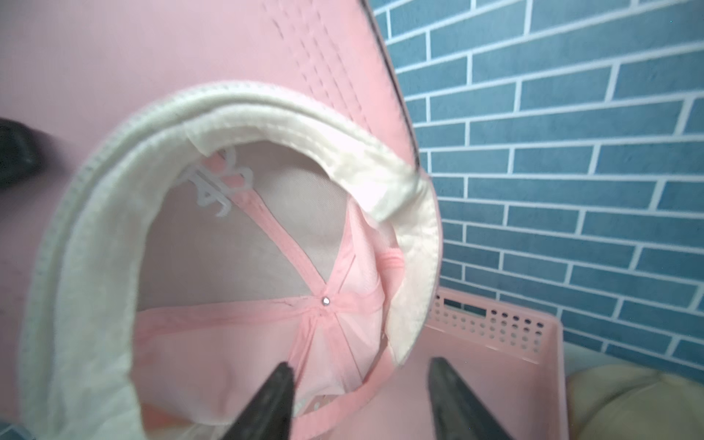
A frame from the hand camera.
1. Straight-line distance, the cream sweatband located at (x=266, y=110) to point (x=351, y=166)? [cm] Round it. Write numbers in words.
Four centimetres
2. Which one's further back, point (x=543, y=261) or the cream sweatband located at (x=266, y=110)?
Point (x=543, y=261)
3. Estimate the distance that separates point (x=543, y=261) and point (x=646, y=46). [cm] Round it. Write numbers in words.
Twenty-seven centimetres
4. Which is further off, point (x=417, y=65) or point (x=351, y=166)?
Point (x=417, y=65)
